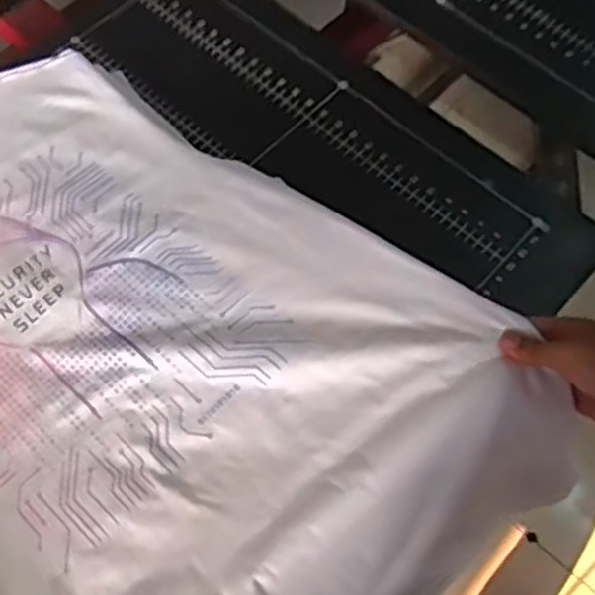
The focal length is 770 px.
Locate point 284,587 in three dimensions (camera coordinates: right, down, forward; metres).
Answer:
(-0.011, 0.216, 0.563)

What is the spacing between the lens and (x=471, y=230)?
2.660ft

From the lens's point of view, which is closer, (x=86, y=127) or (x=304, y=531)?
(x=304, y=531)

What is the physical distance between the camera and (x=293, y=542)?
568 millimetres

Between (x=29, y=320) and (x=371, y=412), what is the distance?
1.032 feet

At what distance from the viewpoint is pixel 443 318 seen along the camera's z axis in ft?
2.106

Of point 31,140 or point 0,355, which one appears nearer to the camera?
point 0,355

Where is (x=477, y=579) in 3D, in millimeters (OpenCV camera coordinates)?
(359, 573, 1585)

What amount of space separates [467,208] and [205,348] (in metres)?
0.334

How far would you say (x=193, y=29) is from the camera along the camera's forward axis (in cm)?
90.3

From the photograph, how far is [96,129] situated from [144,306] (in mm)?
220

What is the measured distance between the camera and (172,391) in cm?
63.7

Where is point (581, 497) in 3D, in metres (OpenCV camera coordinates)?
(0.573, 0.414, 1.647)

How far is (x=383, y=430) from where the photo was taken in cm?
59.1

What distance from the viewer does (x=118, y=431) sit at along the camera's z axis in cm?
62.6

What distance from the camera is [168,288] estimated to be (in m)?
0.685

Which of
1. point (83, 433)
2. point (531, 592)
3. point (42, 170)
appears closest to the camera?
point (83, 433)

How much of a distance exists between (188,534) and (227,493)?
0.044 m

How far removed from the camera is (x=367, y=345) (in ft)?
2.075

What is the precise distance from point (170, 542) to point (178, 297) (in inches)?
8.42

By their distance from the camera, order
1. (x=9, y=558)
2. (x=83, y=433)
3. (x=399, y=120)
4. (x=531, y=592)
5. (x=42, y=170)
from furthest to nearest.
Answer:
1. (x=531, y=592)
2. (x=399, y=120)
3. (x=42, y=170)
4. (x=83, y=433)
5. (x=9, y=558)

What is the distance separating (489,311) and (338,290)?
0.121 m

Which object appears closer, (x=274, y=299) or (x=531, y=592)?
(x=274, y=299)
